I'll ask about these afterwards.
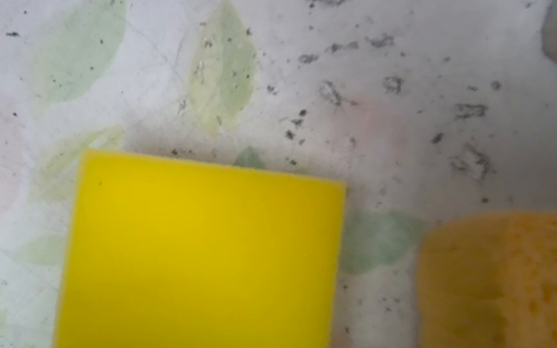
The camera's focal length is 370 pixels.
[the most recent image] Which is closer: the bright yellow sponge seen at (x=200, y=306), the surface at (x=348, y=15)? The bright yellow sponge seen at (x=200, y=306)
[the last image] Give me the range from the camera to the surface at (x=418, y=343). 0.125 m
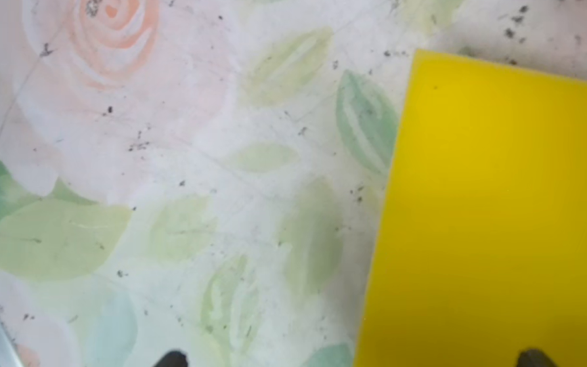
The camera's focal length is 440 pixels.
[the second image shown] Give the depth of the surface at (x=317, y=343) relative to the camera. 0.152 m
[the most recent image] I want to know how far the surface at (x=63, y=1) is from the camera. 0.174 m
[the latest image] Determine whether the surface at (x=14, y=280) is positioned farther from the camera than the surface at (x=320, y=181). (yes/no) Yes
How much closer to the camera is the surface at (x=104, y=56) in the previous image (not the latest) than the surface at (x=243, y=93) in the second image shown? 0.032 m
